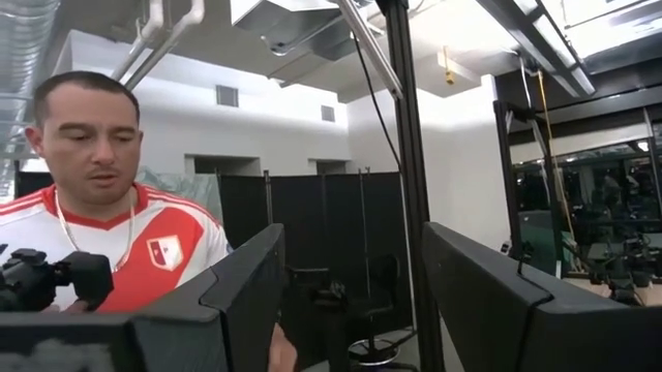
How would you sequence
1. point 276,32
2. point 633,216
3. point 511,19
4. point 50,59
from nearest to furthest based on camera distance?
point 511,19, point 276,32, point 50,59, point 633,216

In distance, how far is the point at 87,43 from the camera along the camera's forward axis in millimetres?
3096

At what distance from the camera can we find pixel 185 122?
369.1 centimetres

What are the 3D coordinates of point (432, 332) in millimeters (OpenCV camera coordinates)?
(192, 273, 614)

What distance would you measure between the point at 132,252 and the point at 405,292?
297.3 cm

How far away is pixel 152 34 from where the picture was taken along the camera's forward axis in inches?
89.02

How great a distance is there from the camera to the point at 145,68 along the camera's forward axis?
108.12 inches

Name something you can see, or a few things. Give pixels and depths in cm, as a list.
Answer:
- person (103,207): 61.5 cm

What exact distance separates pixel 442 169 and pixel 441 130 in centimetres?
56.5

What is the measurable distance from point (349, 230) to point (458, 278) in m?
3.20

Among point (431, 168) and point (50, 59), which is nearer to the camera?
point (50, 59)

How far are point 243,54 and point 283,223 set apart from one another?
2166 mm

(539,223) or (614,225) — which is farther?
(614,225)

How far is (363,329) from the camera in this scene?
3.03m

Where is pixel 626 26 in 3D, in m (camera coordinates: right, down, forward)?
(2.994, -1.583, 3.335)

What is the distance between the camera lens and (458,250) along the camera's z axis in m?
0.08

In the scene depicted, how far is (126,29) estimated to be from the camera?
119.85 inches

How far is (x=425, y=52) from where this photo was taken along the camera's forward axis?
4.00m
